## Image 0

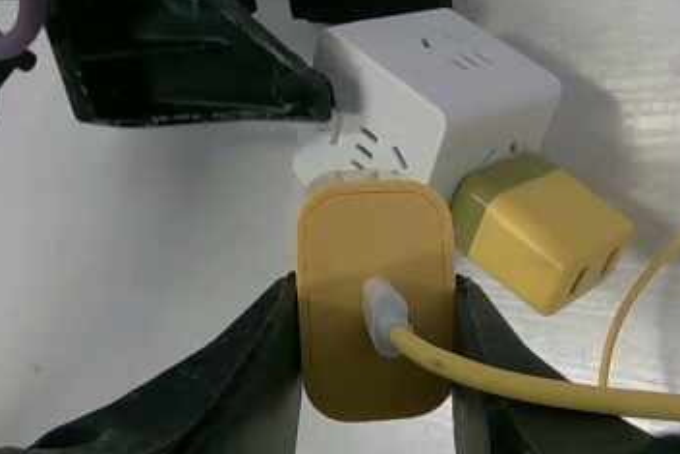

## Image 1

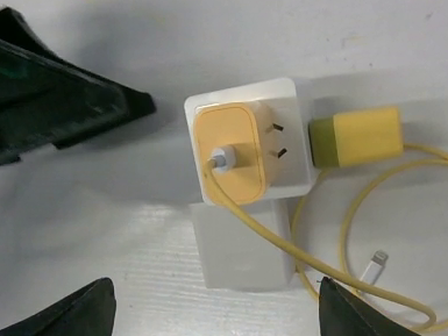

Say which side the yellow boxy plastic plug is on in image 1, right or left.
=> Right
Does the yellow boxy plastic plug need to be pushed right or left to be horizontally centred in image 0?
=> Left
